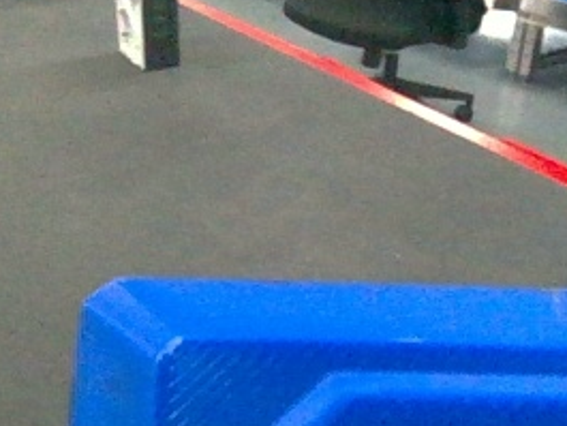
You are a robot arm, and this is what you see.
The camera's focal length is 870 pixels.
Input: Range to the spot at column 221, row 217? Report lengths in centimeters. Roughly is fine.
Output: approximately 62 cm
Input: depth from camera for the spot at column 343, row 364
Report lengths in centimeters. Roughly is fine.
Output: approximately 7 cm
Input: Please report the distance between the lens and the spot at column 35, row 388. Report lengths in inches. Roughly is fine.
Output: approximately 17 in
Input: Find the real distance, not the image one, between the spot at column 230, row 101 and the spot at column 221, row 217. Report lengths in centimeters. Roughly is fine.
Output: approximately 24 cm
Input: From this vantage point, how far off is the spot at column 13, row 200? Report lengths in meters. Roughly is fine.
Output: approximately 0.63 m
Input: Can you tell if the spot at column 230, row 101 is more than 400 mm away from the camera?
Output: yes
